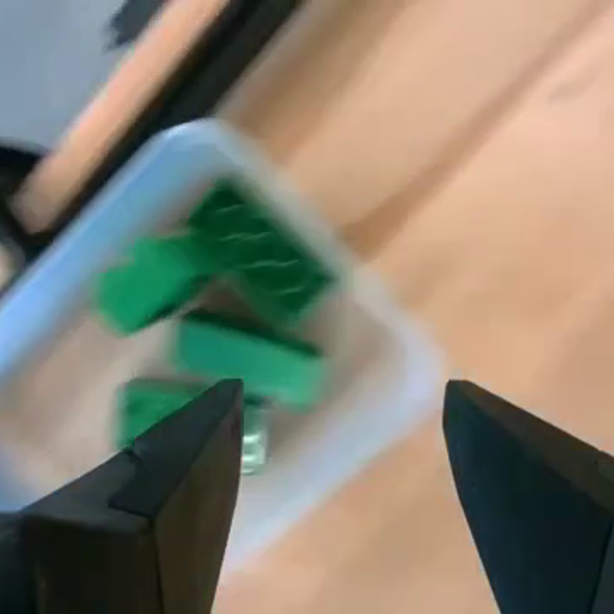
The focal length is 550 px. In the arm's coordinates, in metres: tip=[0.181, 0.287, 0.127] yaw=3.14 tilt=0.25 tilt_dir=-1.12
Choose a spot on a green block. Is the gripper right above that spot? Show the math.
Green block: at (224, 350)
Spot straight below the gripper: (361, 316)
Offset right in the picture ≈ -0.055 m
Offset up in the picture ≈ -0.010 m
Picture right, in the arm's axes = (cos(yaw), sin(yaw)) = (cos(3.14), sin(3.14)) = (-1.000, 0.002)
Picture up, in the arm's axes = (-sin(yaw), cos(yaw)) = (-0.002, -1.000)
Move = offset right × picture right + offset up × picture up = -0.055 × (-1.000, 0.002) + (-0.010) × (-0.002, -1.000) = (0.055, 0.010) m
Target = tip + move = (0.181, 0.287) + (0.055, 0.010) = (0.236, 0.297) m
Length of the move = √(0.055² + 0.010²) = 0.056 m
Lined up (within 0.02 m)? 0.056 ≥ 0.02, so no
